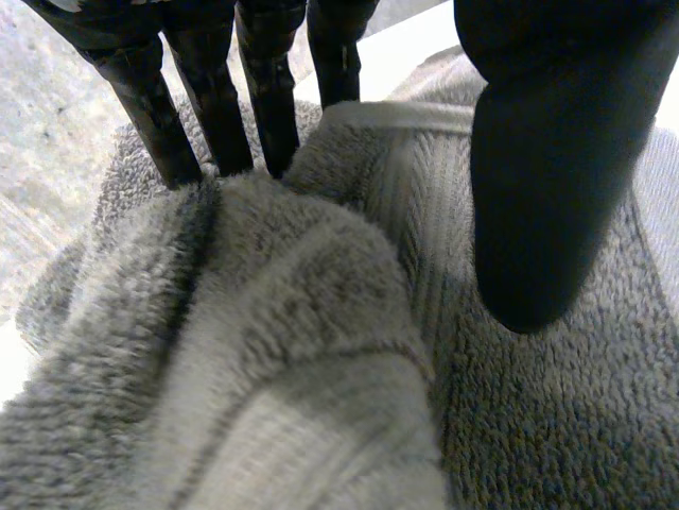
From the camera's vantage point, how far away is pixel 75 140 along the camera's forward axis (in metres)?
0.572

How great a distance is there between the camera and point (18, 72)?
0.526 metres

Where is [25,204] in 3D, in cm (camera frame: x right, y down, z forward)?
(-41.1, -7.1, 54.0)

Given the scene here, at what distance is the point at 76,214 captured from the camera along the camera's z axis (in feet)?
1.898

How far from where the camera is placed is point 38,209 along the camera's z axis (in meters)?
0.549

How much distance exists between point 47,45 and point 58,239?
0.838 feet

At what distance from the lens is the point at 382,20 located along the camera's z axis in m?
0.942

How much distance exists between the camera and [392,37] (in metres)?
0.663

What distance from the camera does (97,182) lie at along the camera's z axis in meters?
0.591

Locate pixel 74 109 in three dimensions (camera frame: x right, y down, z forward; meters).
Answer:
(-0.366, -0.205, 0.568)

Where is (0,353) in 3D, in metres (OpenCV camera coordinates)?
(-0.355, 0.099, 0.431)

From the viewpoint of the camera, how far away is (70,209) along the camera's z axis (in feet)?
1.878

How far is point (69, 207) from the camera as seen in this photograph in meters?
0.571
